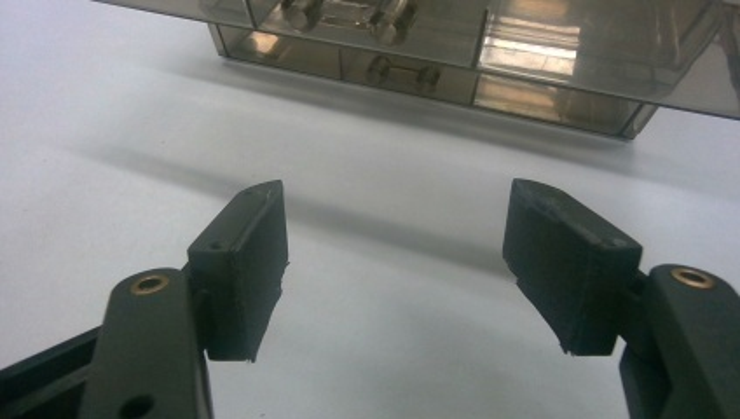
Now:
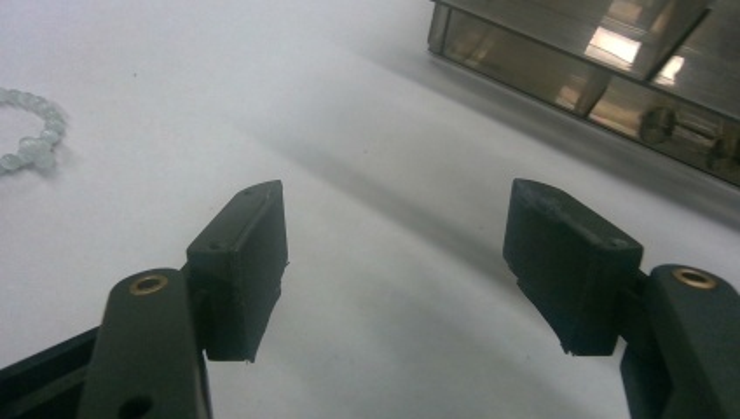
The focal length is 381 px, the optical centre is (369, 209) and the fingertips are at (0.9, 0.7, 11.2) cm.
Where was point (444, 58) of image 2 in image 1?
[236, 60]
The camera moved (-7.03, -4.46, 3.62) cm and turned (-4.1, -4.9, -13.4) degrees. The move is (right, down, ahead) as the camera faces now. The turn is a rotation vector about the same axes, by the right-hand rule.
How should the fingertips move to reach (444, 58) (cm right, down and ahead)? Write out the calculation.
In image 1: (236, 60)
Lens distortion: small
Without the rotation = (236, 60) rotated by (4.1, 4.9, 13.4) degrees = (309, 8)
Shift in x = 309 - 444 = -135 px
Pixels from centre = 309 - 369 = -60 px
Depth = (focal length * move right - pixels from centre * move ahead) / shift = (381 * (-7.03) - (-60) * 3.62) / (-135) = (-2678.43 - (-217.2)) / (-135) = -2461.23 / (-135) = 18.2 cm
Right of the camera = (x - centre x) * depth / focal length = (444 - 369) * 18.2 / 381 = 3.6 cm
Down from the camera = (y - centre y) * depth / focal length = (58 - 209) * 18.2 / 381 = -7.2 cm
Offset = (right, down, depth) - fingertips = (3.6, -7.2, 18.2) - (0.9, 0.7, 11.2) = (2.7, -7.9, 7.0) cm
Is that point where the fingertips would close? no
